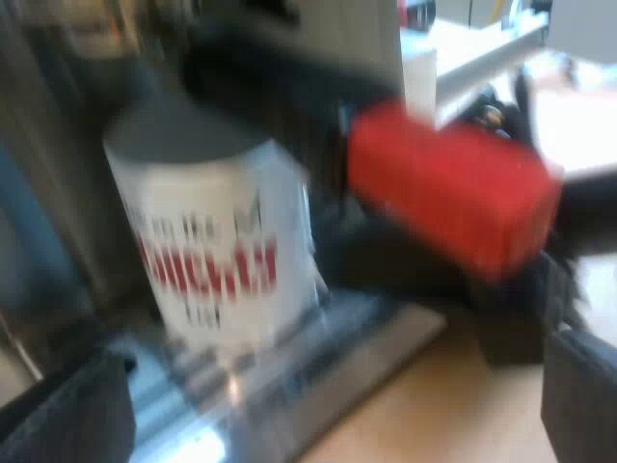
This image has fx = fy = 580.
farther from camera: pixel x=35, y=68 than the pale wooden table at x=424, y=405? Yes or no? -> No
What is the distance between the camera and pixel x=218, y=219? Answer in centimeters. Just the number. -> 22.4
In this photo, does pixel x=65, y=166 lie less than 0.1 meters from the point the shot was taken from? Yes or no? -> No
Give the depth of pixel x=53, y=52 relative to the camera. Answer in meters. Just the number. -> 0.239
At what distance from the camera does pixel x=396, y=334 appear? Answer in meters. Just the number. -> 0.298
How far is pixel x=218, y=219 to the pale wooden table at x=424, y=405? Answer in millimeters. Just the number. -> 158
